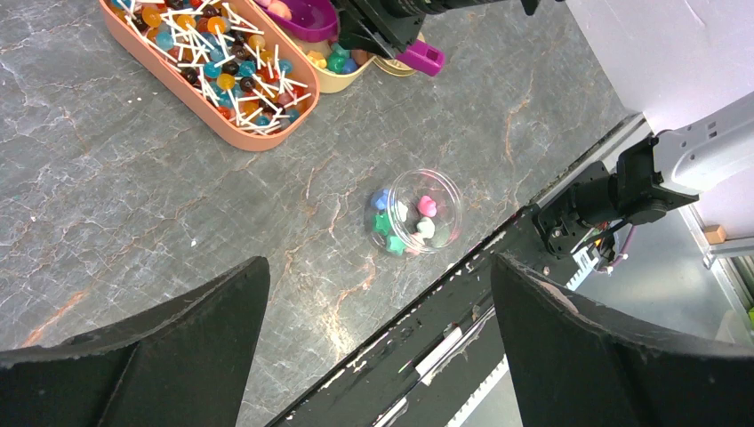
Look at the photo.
* **measured fingertip distance to the jar (cm):** 24.4
* **lateral move to align with the purple scoop at (312, 24) (cm):** 6.9 left
* **lens-to-purple scoop at (312, 24) distance (cm):** 39.8
